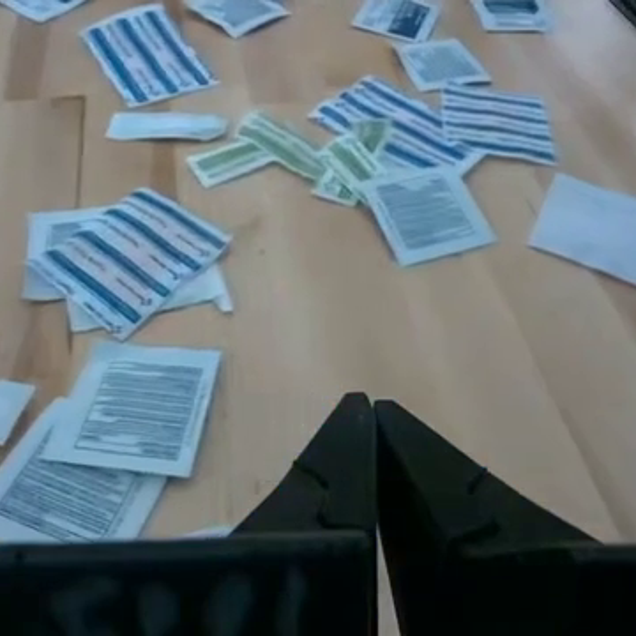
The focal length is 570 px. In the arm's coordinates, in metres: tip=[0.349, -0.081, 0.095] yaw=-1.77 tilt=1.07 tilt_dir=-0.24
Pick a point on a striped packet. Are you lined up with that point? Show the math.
Striped packet: at (154, 68)
Where the gripper would land, going straight down: (342, 568)
Offset right in the picture ~ -0.104 m
Offset up in the picture ~ 0.263 m
Picture right, in the arm's axes = (cos(yaw), sin(yaw)) = (cos(-1.77), sin(-1.77)) = (-0.198, -0.980)
Picture up, in the arm's axes = (-sin(yaw), cos(yaw)) = (0.980, -0.198)
Move = offset right * picture right + offset up * picture up = -0.104 * (-0.198, -0.980) + 0.263 * (0.980, -0.198) = (0.278, 0.050) m
New position = tip + move = (0.349, -0.081) + (0.278, 0.050) = (0.627, -0.031) m
Distance to move = sqrt(0.278**2 + 0.050**2) = 0.282 m
Lined up (within 0.02 m)? 0.282 >= 0.02, so no
